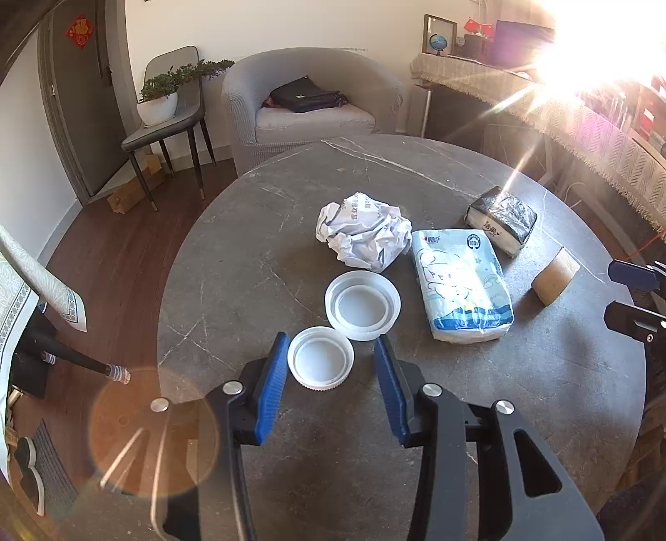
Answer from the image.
> is the spot at pixel 473,423 closer than 30 millimetres to the camera
Answer yes or no.
no
> Say the depth of the spot at pixel 542,347. No need to be exact. Don't use digits.
one hundred twenty-two millimetres
> In this picture, how far from the camera is the spot at pixel 248,276? No need to be exact. Don't use digits.
one hundred fifty-nine millimetres
